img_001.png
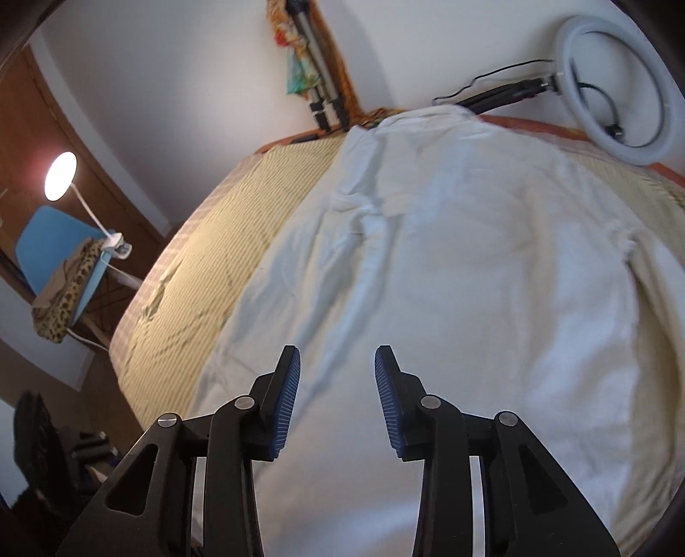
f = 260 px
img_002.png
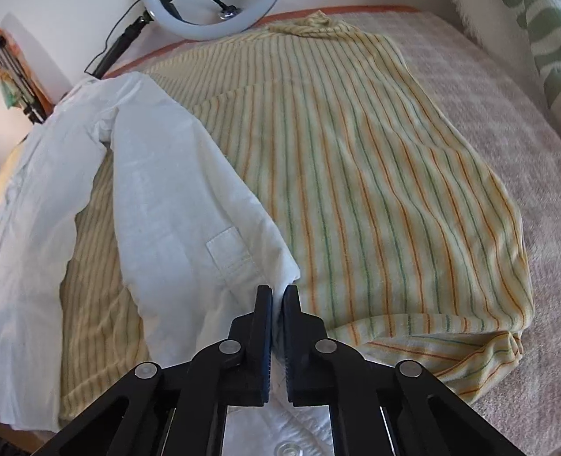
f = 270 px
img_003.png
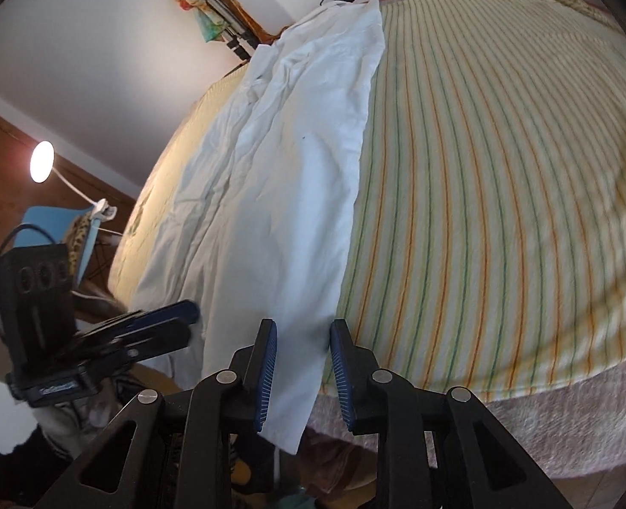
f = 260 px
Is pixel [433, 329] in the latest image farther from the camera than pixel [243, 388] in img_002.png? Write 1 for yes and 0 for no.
1
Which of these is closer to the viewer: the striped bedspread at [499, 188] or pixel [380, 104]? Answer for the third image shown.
striped bedspread at [499, 188]
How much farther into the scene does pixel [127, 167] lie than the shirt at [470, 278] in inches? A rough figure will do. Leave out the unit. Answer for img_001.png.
34
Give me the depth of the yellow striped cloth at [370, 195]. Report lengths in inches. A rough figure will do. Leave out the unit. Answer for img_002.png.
6
